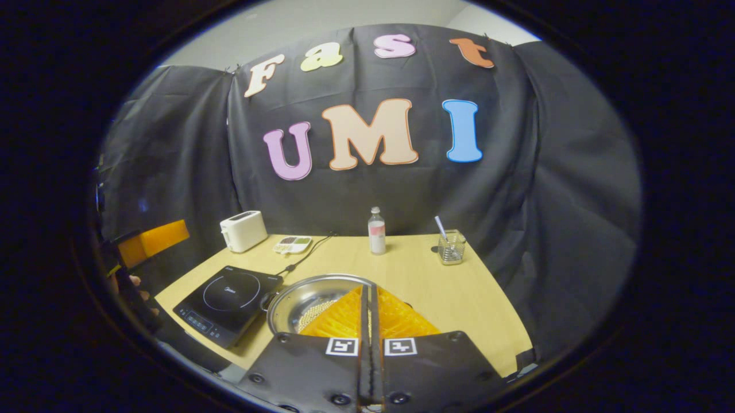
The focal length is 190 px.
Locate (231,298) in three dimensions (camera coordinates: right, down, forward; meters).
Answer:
(-0.370, 0.270, 0.346)

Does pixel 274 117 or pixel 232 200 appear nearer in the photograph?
pixel 274 117

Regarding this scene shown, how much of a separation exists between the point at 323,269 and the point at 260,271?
0.829ft

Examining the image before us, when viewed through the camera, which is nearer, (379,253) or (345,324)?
(345,324)

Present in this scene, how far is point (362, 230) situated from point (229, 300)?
26.04 inches

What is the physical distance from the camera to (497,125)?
1.977ft

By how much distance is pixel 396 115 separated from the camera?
67.7cm

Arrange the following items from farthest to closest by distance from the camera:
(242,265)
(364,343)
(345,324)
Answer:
(242,265) → (345,324) → (364,343)

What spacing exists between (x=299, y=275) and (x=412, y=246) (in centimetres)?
45.2

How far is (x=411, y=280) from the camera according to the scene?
1.674ft

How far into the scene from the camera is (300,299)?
0.39 metres

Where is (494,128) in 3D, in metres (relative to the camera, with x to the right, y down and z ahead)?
(0.574, -0.428, 0.613)

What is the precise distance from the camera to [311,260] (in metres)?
0.67

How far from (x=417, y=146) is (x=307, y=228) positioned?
0.69m

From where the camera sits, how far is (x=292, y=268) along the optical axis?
1.980 ft

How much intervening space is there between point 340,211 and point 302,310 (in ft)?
1.83

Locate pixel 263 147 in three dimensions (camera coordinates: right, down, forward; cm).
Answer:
(-53.4, -37.3, 78.8)

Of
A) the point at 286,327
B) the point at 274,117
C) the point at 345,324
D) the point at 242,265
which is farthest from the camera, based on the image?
the point at 274,117

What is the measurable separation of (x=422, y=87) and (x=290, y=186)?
32.11 inches

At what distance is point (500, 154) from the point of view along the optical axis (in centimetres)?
63.9

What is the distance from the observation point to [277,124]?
0.74m

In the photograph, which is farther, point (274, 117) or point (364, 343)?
point (274, 117)

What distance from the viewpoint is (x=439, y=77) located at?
57.4cm
